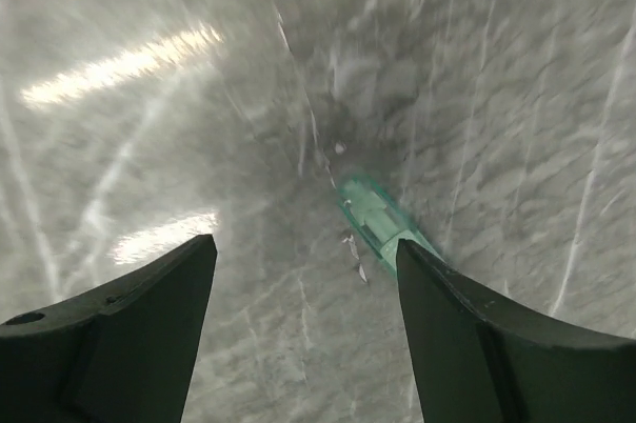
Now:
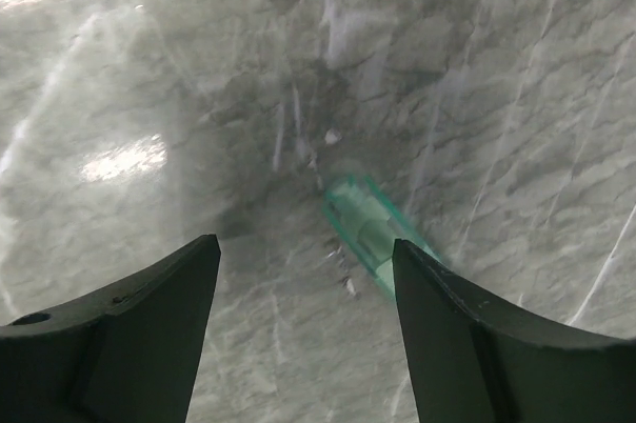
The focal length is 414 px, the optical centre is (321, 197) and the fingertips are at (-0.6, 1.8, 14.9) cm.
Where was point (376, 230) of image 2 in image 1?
[378, 218]
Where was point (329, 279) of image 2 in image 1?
[344, 266]
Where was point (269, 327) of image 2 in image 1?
[297, 313]
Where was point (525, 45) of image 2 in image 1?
[471, 77]
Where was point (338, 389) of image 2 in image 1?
[358, 378]
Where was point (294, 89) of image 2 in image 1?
[311, 114]
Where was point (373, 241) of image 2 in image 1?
[376, 226]
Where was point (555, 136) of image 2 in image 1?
[506, 142]
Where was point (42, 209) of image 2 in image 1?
[132, 210]
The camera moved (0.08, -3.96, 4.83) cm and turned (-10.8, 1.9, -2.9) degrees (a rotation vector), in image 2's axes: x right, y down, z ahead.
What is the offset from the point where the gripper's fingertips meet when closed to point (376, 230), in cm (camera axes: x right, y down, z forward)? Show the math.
In image 1: (378, 218)
Lens distortion: small
Without the rotation = (378, 218) rotated by (10.8, -1.9, 2.9) degrees = (365, 142)
Shift in y = 142 − 230 = -88 px
Pixels from centre = 142 − 197 = -55 px
Depth = (focal length × move down − pixels from centre × move ahead) ÷ shift = (414 × (-3.96) − (-55) × 4.83) ÷ (-88) = (-1639.44 − (-265.65)) ÷ (-88) = -1373.79 ÷ (-88) = 15.6 cm
Right of the camera = (x − centre x) × depth ÷ focal length = (376 − 321) × 15.6 ÷ 414 = 2.1 cm
Down from the camera = (y − centre y) × depth ÷ focal length = (230 − 197) × 15.6 ÷ 414 = 1.2 cm
Offset = (right, down, depth) − fingertips = (2.1, 1.2, 15.6) − (-0.6, 1.8, 14.9) = (2.7, -0.6, 0.7) cm
Between the fingers? maybe
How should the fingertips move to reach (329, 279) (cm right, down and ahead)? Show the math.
In image 1: (344, 266)
Lens distortion: small
Without the rotation = (344, 266) rotated by (10.8, -1.9, 2.9) degrees = (328, 188)
Shift in y = 188 − 279 = -91 px
Pixels from centre = 188 − 197 = -9 px
Depth = (focal length × move down − pixels from centre × move ahead) ÷ shift = (414 × (-3.96) − (-9) × 4.83) ÷ (-91) = (-1639.44 − (-43.47)) ÷ (-91) = -1595.97 ÷ (-91) = 17.5 cm
Right of the camera = (x − centre x) × depth ÷ focal length = (329 − 321) × 17.5 ÷ 414 = 0.3 cm
Down from the camera = (y − centre y) × depth ÷ focal length = (279 − 197) × 17.5 ÷ 414 = 3.5 cm
Offset = (right, down, depth) − fingertips = (0.3, 3.5, 17.5) − (-0.6, 1.8, 14.9) = (0.9, 1.7, 2.6) cm
Between the fingers? no
